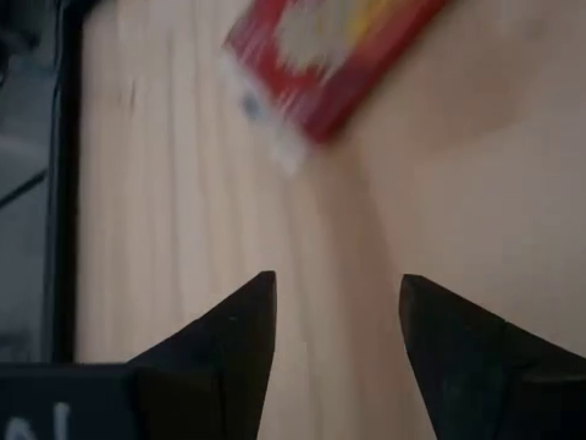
The camera sees pixel 571,279 at a depth of 5.2 inches.
Relative to the camera, pixel 161,127 sits at a depth of 11.8 inches.
Pixel 448,78 is at a depth of 6.7 inches.
The camera sees pixel 283,362 at a depth of 7.9 inches.
Measured from the camera, pixel 319,314 is 7.6 inches away.
